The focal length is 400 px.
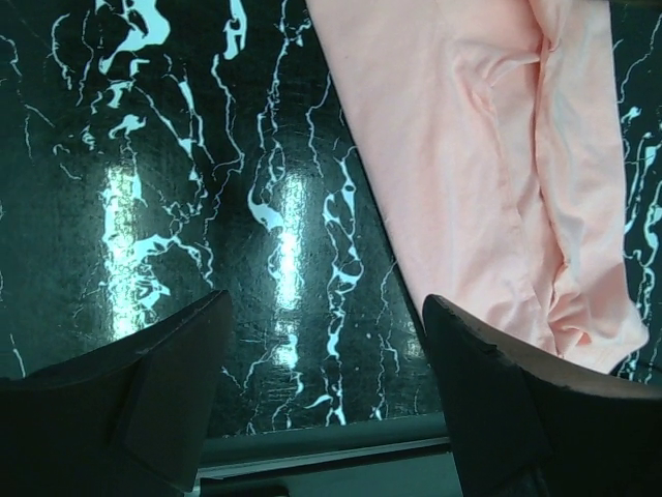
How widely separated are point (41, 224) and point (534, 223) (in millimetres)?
375

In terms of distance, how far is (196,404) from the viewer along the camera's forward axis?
0.112 metres

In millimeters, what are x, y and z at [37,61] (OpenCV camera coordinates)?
(-168, -109, 228)

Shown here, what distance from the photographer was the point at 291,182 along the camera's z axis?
28.6 centimetres

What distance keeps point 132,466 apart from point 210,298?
6.2cm

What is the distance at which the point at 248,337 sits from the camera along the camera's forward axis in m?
0.302

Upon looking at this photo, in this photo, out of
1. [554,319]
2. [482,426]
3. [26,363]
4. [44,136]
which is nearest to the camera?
[482,426]

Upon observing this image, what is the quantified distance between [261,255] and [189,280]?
0.171ft

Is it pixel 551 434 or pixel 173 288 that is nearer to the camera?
pixel 551 434

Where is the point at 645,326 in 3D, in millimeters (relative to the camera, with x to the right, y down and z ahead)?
(340, 81, 433)

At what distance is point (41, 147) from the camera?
237 mm

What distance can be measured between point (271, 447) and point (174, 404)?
0.868 ft

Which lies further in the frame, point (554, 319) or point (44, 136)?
point (554, 319)

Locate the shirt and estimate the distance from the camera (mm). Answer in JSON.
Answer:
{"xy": [486, 155], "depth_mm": 328}

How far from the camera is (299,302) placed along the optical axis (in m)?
0.307

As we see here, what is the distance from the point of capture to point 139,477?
0.080 m

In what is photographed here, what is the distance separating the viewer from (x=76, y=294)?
26.0 cm

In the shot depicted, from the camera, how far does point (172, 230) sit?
26.9cm
